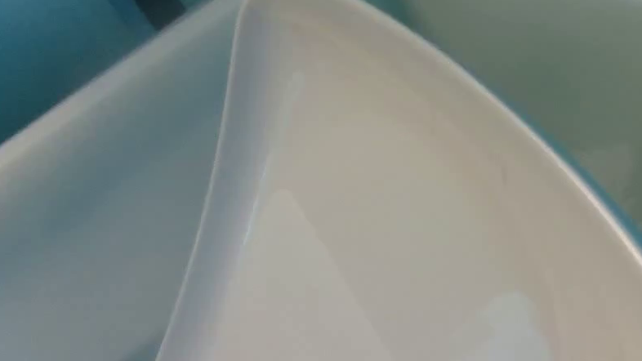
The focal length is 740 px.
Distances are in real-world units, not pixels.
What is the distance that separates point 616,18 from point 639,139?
63mm

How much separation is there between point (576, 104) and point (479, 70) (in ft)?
0.245

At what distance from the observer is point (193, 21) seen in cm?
43.0

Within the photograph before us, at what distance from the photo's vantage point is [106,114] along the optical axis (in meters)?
0.415

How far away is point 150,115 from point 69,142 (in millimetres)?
44

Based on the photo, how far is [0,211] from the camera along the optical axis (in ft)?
1.328

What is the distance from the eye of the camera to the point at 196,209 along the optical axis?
0.462 meters

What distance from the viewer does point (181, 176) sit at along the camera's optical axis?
1.472 ft

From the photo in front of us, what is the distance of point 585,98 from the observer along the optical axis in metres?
0.353

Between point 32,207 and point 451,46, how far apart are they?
245mm

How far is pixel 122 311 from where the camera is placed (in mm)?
464

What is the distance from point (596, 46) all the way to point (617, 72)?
1.5 centimetres

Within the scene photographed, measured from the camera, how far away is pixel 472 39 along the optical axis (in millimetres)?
409

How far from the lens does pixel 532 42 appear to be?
1.194ft

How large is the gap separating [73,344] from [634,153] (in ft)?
1.100

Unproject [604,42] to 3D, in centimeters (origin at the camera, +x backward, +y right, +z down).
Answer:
(-31.8, 12.4, -6.1)

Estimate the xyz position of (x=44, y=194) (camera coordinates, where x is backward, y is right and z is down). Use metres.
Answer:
(-0.413, -0.144, 0.008)

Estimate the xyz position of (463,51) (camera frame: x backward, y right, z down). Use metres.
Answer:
(-0.427, 0.082, -0.074)
